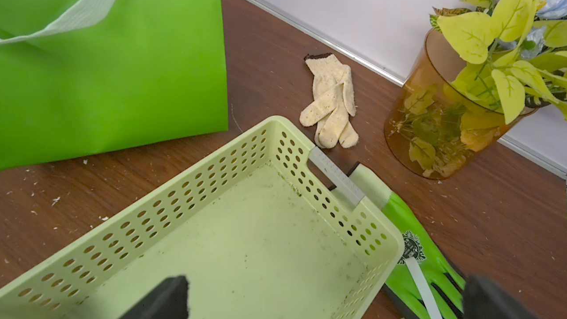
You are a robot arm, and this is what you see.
Query: need to line the fingers up with the white strip @ (x=412, y=263), which way, left or right?
Result: Right
Query: how far forward along the tool axis is the white strip @ (x=412, y=263) relative to the finger tips
Result: Approximately 19.7 cm
Query: distance left right from fingers to the green glove @ (x=444, y=277)?
Result: 16.5 cm right
Query: Are my finger tips less than 82 cm off from the cream glove @ (x=329, y=110)? Write 1 for yes and 0 for no.
Result: 1
Query: from the fingertips, is the pale green perforated basket @ (x=285, y=259) under 13 cm away
Write 1 for yes and 0 for no.
Result: 0
